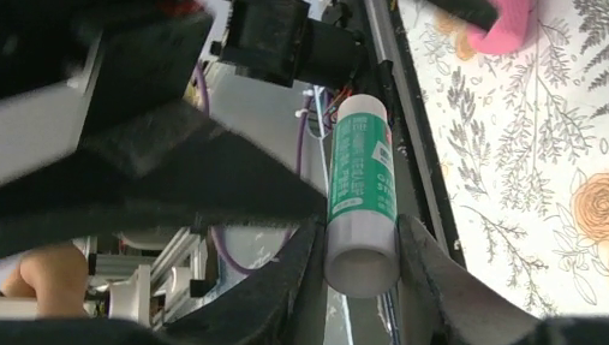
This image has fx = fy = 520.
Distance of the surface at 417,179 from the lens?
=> ~430mm
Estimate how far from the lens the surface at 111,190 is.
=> ~162mm
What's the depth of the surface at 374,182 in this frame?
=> ~140mm
